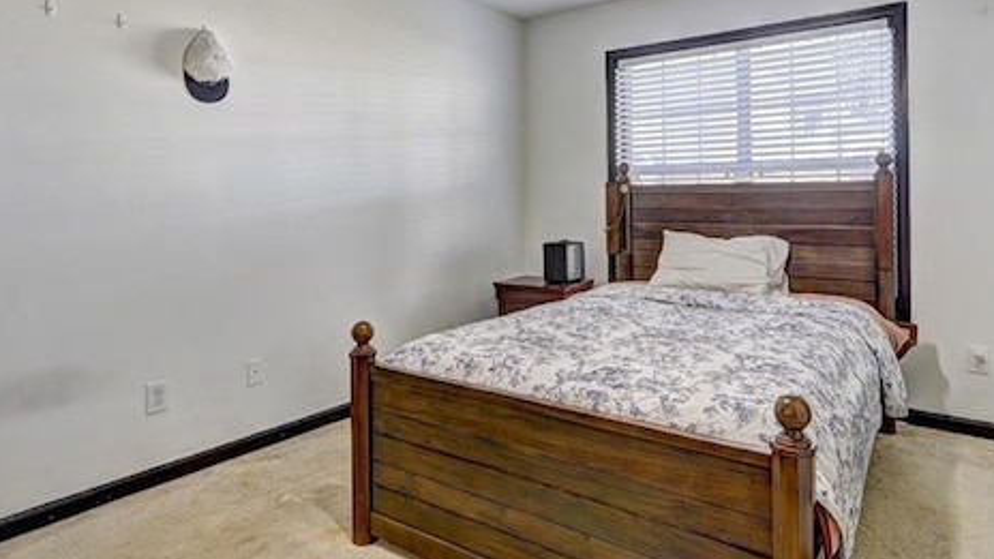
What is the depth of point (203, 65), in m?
2.859
